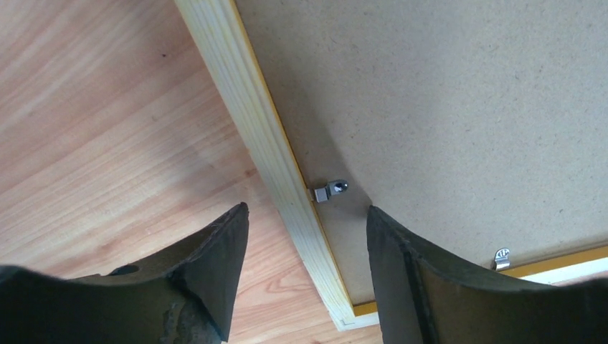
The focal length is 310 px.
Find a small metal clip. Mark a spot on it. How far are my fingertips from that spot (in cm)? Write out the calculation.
Where the fingertips would meet: pixel (306, 211), depth ≈ 14.9 cm
Small metal clip: pixel (336, 186), depth ≈ 14.4 cm
Forward = object depth - fingertip depth = 14.4 - 14.9 = -0.5 cm
Right of the fingertips ≈ 1.4 cm
Down from the fingertips ≈ -1.2 cm
Distance = sqrt(forward^2 + right^2 + down^2) = sqrt((-0.5)^2 + 1.4^2 + (-1.2)^2) = 1.9 cm
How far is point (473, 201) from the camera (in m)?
0.15
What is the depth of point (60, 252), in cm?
16.5
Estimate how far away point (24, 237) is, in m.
0.16
